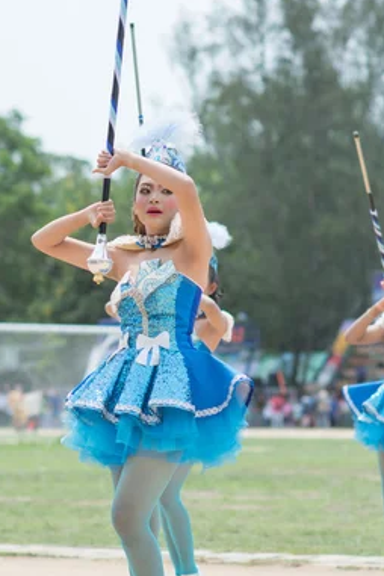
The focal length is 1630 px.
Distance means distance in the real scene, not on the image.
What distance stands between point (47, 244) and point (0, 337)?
31.4 m

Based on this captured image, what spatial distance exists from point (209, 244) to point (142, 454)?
0.92 metres

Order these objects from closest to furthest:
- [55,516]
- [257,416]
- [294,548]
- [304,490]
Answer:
[294,548]
[55,516]
[304,490]
[257,416]

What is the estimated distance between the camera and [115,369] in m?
6.65

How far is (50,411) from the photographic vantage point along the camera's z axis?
38.8 metres

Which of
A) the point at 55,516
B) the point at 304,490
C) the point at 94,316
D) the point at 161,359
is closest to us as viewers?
the point at 161,359

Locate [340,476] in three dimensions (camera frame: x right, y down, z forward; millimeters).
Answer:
(2111, 2677, 23071)

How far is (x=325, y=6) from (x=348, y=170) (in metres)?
6.04

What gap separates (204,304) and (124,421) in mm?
2671

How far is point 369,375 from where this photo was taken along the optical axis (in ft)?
177

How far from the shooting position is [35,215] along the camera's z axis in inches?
2766

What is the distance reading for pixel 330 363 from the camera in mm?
59709

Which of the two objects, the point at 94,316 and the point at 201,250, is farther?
the point at 94,316

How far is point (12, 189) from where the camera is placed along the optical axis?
69968 mm

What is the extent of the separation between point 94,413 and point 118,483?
12.0 inches

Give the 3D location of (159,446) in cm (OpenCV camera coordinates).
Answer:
(-13, 63, 644)

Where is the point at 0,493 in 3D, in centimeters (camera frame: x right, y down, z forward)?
(-236, 254, 2001)

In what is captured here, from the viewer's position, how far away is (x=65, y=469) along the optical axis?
26367 millimetres

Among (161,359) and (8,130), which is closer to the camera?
(161,359)

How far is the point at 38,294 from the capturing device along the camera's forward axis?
72.0 meters

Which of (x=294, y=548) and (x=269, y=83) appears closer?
(x=294, y=548)

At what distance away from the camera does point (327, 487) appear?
20752 millimetres

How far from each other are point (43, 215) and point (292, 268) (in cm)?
1310
